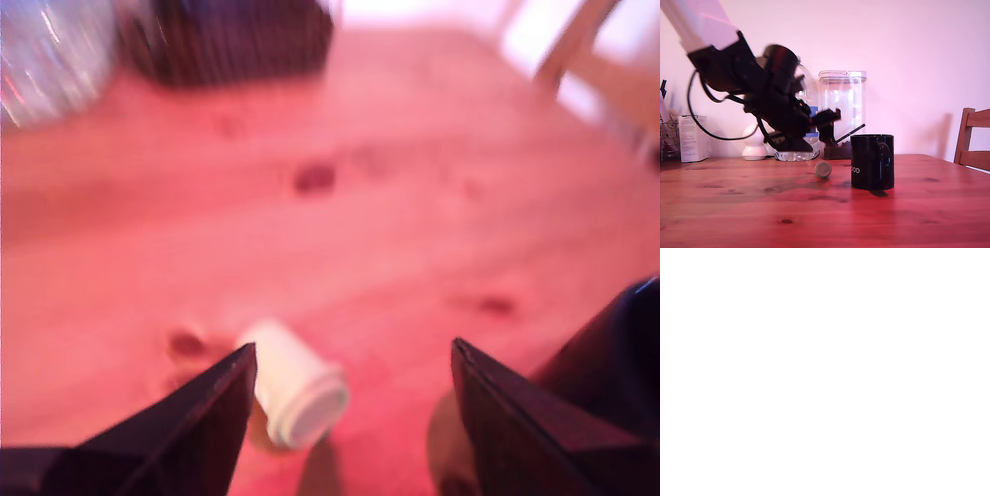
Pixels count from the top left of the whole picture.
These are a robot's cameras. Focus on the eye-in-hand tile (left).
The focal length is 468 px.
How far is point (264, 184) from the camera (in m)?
0.27
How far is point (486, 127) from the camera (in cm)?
35.7
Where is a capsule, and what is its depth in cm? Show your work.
Position in the image: (294, 386)
Edge pixels: (276, 319), (319, 441)
Size in the image = sqrt((319 - 276)^2 + (441 - 319)^2) = 129 px
True size ≈ 4.7 cm
Depth = focal length * true size / size in the image = 468 * 4.7 / 129 = 17.1 cm
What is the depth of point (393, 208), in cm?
27.7
